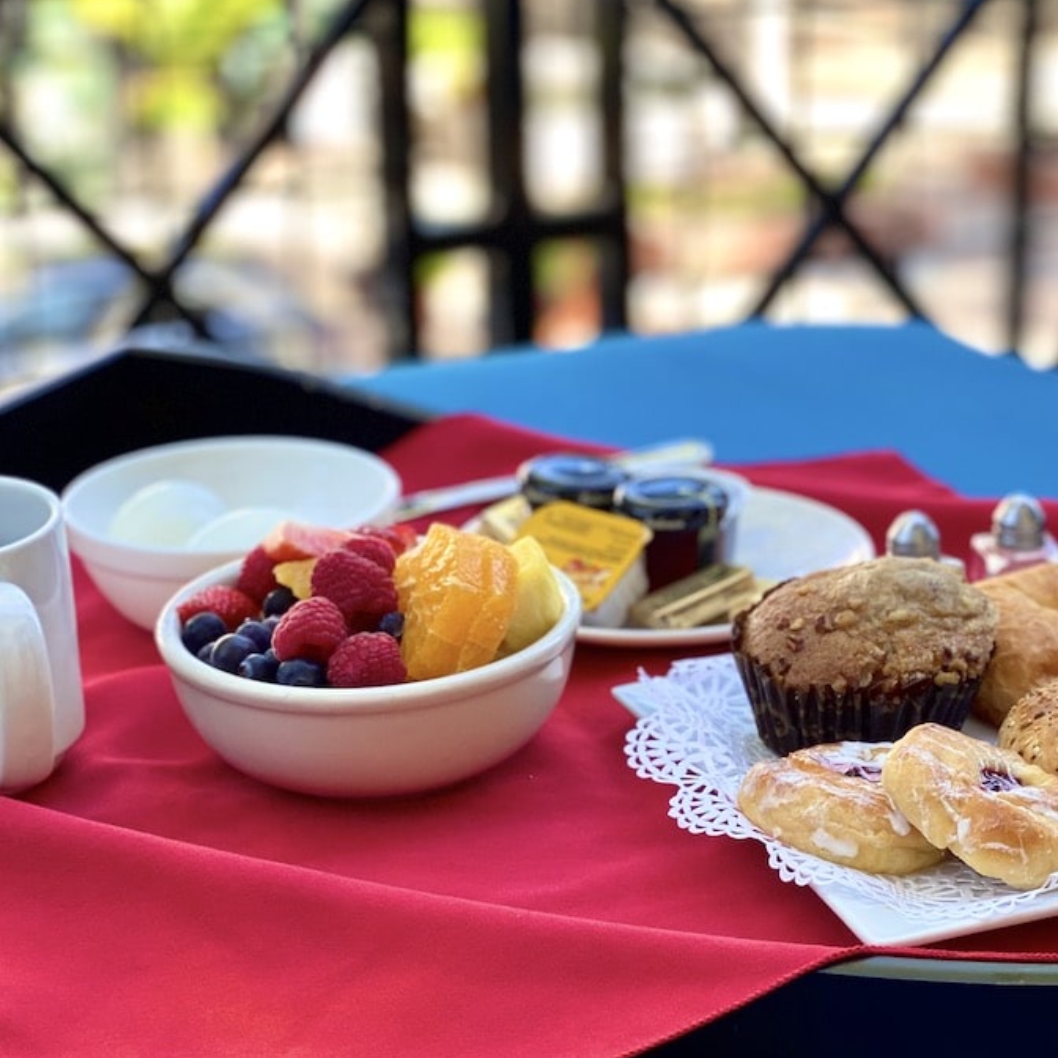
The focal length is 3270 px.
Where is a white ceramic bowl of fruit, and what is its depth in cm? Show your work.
Pixel: (375, 701)
Endpoints: (178, 693), (570, 658)
Apparent size = sqrt((570 - 178)^2 + (693 - 658)^2) = 394 px
True size ≈ 12.8 cm
Distance from the camera = focal length * true size / apparent size = 3270 * 12.8 / 394 = 106.2 cm
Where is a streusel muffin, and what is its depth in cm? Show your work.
Pixel: (861, 651)
Endpoints: (743, 679), (994, 622)
Apparent size = sqrt((994 - 743)^2 + (679 - 622)^2) = 257 px
True size ≈ 8.6 cm
Distance from the camera = focal length * true size / apparent size = 3270 * 8.6 / 257 = 109.4 cm
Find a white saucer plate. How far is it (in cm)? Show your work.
Pixel: (765, 554)
Endpoints: (584, 641), (844, 514)
Apparent size = sqrt((844 - 584)^2 + (641 - 514)^2) = 289 px
True size ≈ 11.3 cm
Distance from the camera = focal length * true size / apparent size = 3270 * 11.3 / 289 = 127.9 cm
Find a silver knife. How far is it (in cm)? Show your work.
Pixel: (510, 480)
Endpoints: (389, 515), (710, 447)
Apparent size = sqrt((710 - 389)^2 + (515 - 447)^2) = 328 px
True size ≈ 13.4 cm
Distance from the camera = focal length * true size / apparent size = 3270 * 13.4 / 328 = 133.6 cm
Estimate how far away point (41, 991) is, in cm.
97.4
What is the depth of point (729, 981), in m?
0.943
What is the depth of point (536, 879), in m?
1.031
